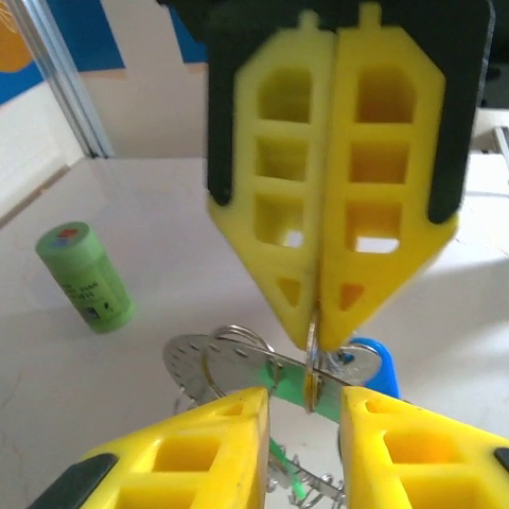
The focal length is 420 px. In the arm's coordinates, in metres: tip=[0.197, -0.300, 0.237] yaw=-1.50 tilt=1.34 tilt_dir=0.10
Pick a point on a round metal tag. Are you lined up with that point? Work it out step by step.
Round metal tag: pixel (196, 362)
Spot straight below the gripper: below the image
Offset right in the image ≈ -0.030 m
Offset up in the image ≈ 0.018 m
Image right, in the arm's axes = (cos(yaw), sin(yaw)) = (cos(-1.50), sin(-1.50)) = (0.071, -0.997)
Image up, in the arm's axes = (-sin(yaw), cos(yaw)) = (0.997, 0.071)
Move = offset right * image right + offset up * image up = -0.030 * (0.071, -0.997) + 0.018 * (0.997, 0.071) = (0.016, 0.031) m
Target = tip + move = (0.197, -0.300) + (0.016, 0.031) = (0.213, -0.269) m
Length of the move = sqrt(0.016^2 + 0.031^2) = 0.035 m
Lined up (within 0.02 m)? 0.035 >= 0.02, so no
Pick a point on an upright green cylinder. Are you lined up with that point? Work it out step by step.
Upright green cylinder: pixel (86, 276)
Spot straight below the gripper: below the image
Offset right in the image ≈ -0.217 m
Offset up in the image ≈ 0.231 m
Image right, in the arm's axes = (cos(yaw), sin(yaw)) = (cos(-1.50), sin(-1.50)) = (0.071, -0.997)
Image up, in the arm's axes = (-sin(yaw), cos(yaw)) = (0.997, 0.071)
Move = offset right * image right + offset up * image up = -0.217 * (0.071, -0.997) + 0.231 * (0.997, 0.071) = (0.215, 0.233) m
Target = tip + move = (0.197, -0.300) + (0.215, 0.233) = (0.412, -0.067) m
Length of the move = sqrt(0.215^2 + 0.233^2) = 0.317 m
Lined up (within 0.02 m)? 0.317 >= 0.02, so no
